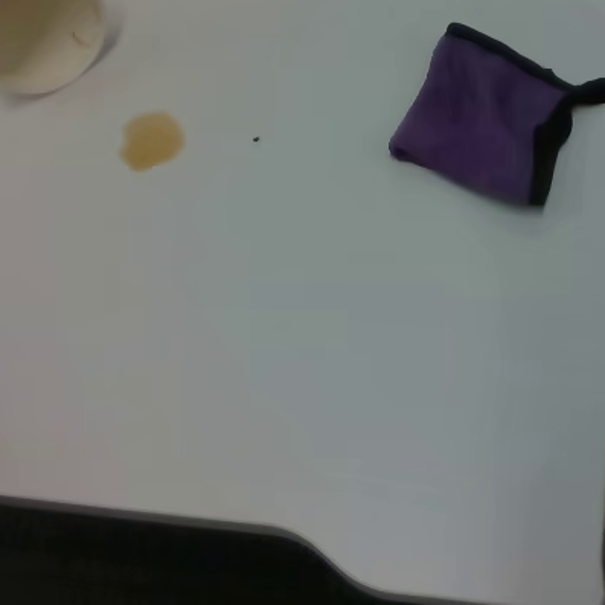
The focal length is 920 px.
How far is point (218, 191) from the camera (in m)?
0.58
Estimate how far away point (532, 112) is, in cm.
60.3
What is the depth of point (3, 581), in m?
0.46
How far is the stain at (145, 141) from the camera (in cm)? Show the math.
True size: about 4.1 cm
Edges: (120, 154), (179, 125)
Apparent size = sqrt((179 - 120)^2 + (154 - 125)^2) = 66 px
Depth = focal length * true size / apparent size = 920 * 4.1 / 66 = 57.2 cm
